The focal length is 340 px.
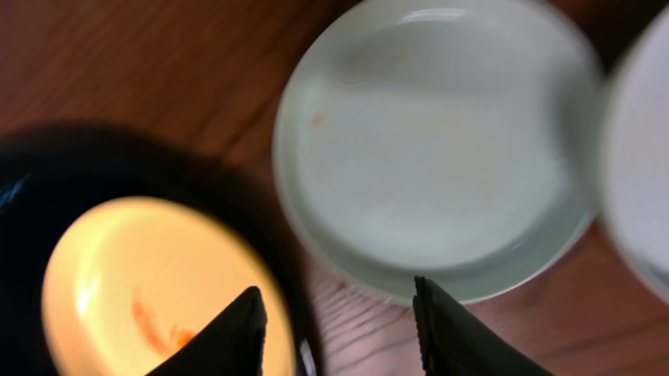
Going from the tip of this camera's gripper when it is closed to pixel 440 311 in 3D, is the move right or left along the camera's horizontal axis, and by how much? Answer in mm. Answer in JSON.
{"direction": "right", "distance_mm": 24}

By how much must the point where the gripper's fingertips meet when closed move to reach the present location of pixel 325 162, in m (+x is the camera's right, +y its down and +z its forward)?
(-0.004, -0.051, 0.126)

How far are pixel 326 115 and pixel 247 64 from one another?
64 mm

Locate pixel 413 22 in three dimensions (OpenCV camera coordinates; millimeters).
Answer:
(49, -98, 201)

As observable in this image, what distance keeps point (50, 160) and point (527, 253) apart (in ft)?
1.10

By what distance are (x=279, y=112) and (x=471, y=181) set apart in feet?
0.42

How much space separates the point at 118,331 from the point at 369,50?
10.54 inches

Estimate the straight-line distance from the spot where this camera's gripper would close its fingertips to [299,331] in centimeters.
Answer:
15.9

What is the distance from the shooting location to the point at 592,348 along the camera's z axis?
0.700 ft

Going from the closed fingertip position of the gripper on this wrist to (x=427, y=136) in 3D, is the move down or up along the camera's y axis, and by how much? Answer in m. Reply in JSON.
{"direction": "up", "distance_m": 0.066}

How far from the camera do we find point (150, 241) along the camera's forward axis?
0.23 m

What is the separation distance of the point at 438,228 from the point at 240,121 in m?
0.15

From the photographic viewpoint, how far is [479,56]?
0.20 m

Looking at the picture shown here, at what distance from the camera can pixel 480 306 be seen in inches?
8.67

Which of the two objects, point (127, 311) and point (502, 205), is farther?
point (127, 311)

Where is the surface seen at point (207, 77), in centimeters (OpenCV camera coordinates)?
(-8.4, -7.4, 22.9)

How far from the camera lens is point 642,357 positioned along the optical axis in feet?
0.69

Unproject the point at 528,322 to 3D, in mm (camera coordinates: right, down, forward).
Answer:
(127, 88, 217)

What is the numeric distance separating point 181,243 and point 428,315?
0.629 feet

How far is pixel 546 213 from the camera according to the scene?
20.7 centimetres

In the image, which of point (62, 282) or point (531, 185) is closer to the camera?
point (531, 185)

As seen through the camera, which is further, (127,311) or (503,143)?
(127,311)

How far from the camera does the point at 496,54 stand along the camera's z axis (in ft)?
0.65

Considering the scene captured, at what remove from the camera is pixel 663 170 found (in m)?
0.19

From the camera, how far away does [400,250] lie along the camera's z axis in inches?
8.66
